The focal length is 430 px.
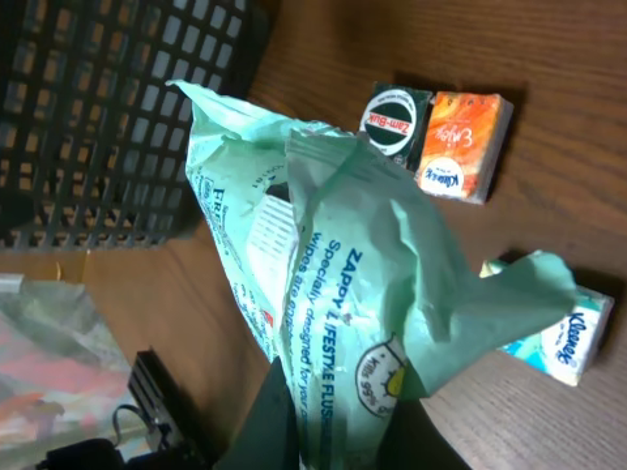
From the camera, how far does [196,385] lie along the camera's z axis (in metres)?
0.543

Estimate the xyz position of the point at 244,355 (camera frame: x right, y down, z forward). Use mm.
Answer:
(-77, 136, 480)

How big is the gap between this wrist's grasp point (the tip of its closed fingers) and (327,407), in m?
0.032

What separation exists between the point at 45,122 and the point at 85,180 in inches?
2.81

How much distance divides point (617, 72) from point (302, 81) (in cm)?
29.6

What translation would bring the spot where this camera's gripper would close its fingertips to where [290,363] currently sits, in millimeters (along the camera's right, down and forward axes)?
(-5, -14, -26)

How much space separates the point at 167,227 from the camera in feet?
1.797

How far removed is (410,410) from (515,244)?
253mm

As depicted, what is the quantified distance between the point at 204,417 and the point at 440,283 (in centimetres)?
52.8

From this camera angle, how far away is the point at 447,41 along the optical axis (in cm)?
34.1

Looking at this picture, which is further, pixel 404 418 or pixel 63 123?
pixel 63 123

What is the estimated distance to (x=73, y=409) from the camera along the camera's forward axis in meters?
1.007

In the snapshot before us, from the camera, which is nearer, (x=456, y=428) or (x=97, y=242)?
(x=456, y=428)

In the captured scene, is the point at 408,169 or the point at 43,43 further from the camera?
the point at 43,43

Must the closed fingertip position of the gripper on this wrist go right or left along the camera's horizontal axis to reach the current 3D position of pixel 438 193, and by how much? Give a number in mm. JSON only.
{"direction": "right", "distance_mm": 88}

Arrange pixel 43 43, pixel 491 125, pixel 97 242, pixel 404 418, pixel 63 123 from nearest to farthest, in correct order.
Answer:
1. pixel 404 418
2. pixel 491 125
3. pixel 43 43
4. pixel 63 123
5. pixel 97 242

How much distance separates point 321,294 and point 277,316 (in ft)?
0.033

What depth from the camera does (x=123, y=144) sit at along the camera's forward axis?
45.3cm

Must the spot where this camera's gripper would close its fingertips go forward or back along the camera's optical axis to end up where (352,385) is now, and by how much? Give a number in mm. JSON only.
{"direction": "back", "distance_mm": 31}

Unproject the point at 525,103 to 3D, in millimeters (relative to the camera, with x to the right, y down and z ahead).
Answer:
(149, -92, 291)

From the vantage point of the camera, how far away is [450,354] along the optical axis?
6.5 cm

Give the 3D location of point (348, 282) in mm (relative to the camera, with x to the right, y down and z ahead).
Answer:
(5, 7, 64)

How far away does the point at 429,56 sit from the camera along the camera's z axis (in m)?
0.351

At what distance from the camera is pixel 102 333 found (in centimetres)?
98.0

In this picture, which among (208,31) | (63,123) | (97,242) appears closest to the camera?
(63,123)

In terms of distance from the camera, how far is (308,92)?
453 mm

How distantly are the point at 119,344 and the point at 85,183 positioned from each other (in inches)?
14.80
